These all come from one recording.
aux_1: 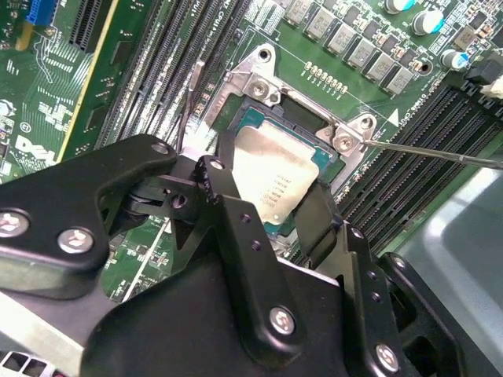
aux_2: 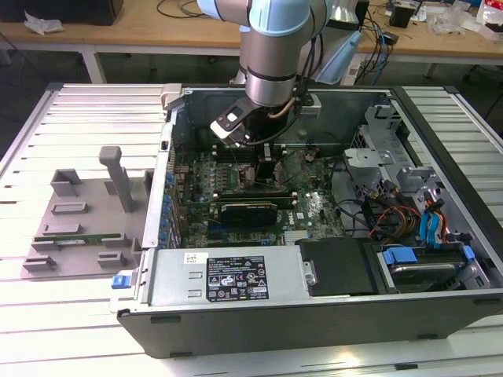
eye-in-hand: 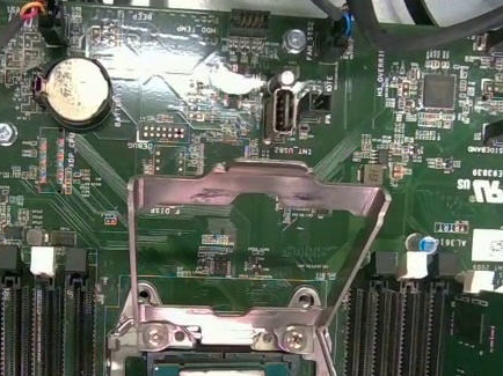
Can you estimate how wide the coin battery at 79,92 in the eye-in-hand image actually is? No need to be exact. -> My estimate is 22 mm.
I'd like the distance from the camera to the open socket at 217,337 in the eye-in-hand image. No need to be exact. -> 152 mm from the camera.
